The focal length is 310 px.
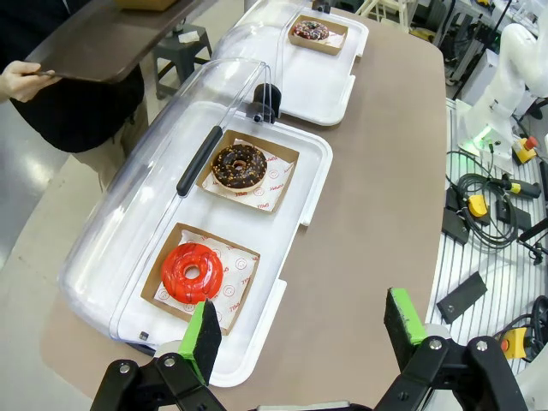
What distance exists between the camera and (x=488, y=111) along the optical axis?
0.689 metres

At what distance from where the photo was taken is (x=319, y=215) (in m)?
0.560

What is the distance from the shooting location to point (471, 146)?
77.0 centimetres

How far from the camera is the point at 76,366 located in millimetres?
374

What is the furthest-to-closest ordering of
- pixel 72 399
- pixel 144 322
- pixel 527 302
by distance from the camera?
pixel 72 399 > pixel 527 302 > pixel 144 322

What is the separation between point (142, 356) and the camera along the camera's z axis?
40.0cm

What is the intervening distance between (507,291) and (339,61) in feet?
2.471

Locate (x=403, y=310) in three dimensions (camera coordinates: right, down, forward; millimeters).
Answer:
(60, 44, 124)

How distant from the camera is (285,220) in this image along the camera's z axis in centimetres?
52.2

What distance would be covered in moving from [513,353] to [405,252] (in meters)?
0.388

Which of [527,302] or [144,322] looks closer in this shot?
[144,322]

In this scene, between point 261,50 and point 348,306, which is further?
point 261,50

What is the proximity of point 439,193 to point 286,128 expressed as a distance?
14.86 inches

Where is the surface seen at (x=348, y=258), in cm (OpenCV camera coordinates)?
(14.2, 8.1, 53.0)

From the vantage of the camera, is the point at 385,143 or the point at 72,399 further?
the point at 72,399

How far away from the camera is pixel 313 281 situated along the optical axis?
497 millimetres

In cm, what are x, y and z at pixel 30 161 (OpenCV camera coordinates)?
(-133.4, -28.6, 137.5)

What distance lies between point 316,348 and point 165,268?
258 millimetres

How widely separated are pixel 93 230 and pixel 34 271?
1.084 meters

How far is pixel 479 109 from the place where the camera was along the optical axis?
72.0cm

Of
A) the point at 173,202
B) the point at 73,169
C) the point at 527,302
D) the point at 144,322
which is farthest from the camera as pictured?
the point at 73,169

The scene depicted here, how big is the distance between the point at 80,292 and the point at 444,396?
2.127ft

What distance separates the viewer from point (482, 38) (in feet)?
4.789
